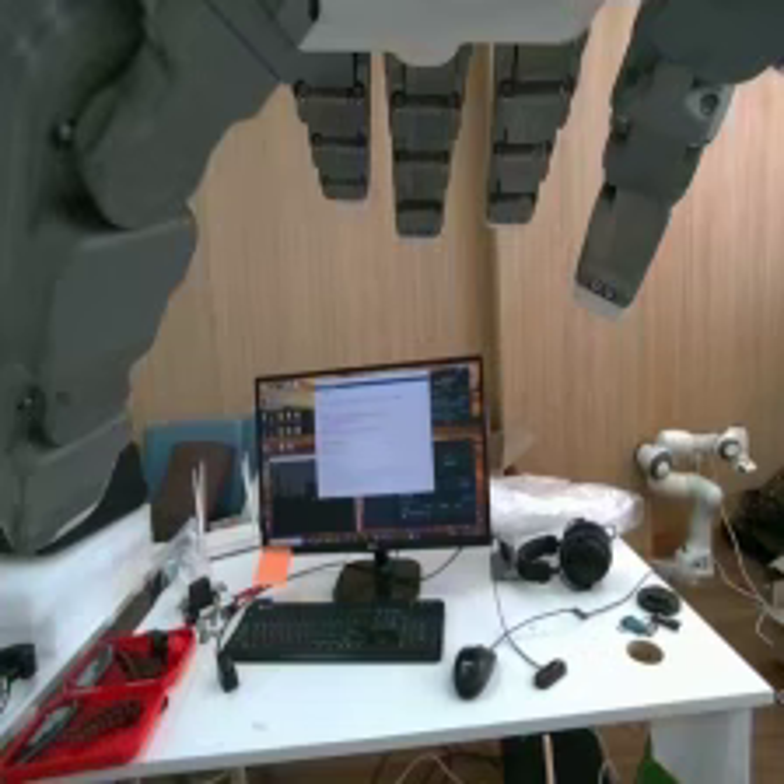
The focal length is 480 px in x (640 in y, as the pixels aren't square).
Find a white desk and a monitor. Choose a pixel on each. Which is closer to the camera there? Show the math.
White desk: at (565, 701), depth: about 76.5 cm
Monitor: at (376, 456), depth: about 109.6 cm
Compare the depths: 76.5 < 109.6
Closer to the camera: white desk
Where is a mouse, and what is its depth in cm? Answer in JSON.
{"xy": [470, 670], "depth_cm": 80.4}
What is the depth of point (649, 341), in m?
2.621
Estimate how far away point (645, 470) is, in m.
2.486
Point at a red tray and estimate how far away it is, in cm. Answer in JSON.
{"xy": [152, 708], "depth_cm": 79.7}
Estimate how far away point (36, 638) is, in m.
0.971
